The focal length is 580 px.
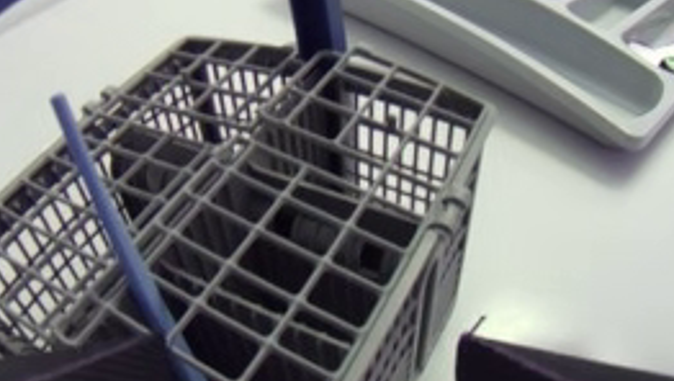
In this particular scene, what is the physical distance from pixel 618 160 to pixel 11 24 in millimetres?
629

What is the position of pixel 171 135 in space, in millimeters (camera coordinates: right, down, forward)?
(-60, -20, 204)

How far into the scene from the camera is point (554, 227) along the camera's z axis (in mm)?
322

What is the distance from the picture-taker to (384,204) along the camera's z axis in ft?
0.577

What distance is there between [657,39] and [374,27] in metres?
0.256

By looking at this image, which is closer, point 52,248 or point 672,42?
point 52,248

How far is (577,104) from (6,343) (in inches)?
13.28

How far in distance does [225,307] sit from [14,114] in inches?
15.13

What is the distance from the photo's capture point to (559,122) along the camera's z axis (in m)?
0.389

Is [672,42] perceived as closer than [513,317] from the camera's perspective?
No

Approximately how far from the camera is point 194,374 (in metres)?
0.140

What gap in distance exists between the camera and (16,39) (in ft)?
1.786

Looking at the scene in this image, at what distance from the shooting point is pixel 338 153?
197 millimetres

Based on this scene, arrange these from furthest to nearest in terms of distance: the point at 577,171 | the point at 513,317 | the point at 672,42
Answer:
the point at 672,42
the point at 577,171
the point at 513,317

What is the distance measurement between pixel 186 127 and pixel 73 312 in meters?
0.088

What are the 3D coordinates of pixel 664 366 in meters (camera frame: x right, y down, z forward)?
(0.165, 0.088, 0.251)

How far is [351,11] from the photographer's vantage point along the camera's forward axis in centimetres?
50.4

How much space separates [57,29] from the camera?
54.8 centimetres

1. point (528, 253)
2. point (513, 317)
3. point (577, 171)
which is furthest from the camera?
point (577, 171)

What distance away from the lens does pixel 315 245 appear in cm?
17.3

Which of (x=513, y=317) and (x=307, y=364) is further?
(x=513, y=317)

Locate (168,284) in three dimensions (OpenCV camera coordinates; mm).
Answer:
(-46, 26, 154)

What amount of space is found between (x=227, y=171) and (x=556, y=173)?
0.241m
